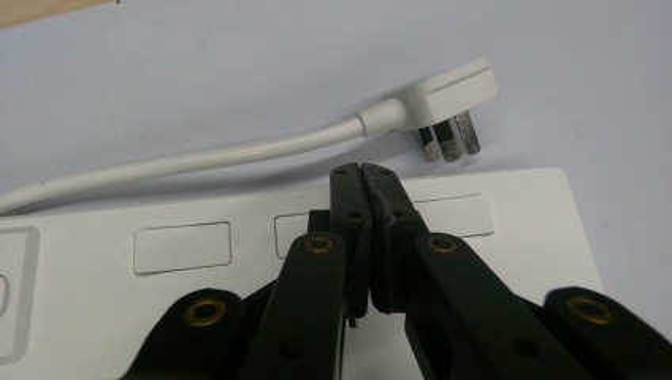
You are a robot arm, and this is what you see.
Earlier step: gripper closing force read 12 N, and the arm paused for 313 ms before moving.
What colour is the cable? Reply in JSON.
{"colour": "white"}
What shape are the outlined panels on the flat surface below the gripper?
Rectangular
I want to know how far the white power strip near (507, 262) is from the camera. Answer in inches.
Seen from the camera, the white power strip near (507, 262) lies at a depth of 4.5 inches.
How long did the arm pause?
The arm paused for 313 ms.
Find the depth of the spot at pixel (476, 19). Answer in inches.
Along the camera's viewing axis, the spot at pixel (476, 19) is 6.8 inches out.
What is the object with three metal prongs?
An electrical plug
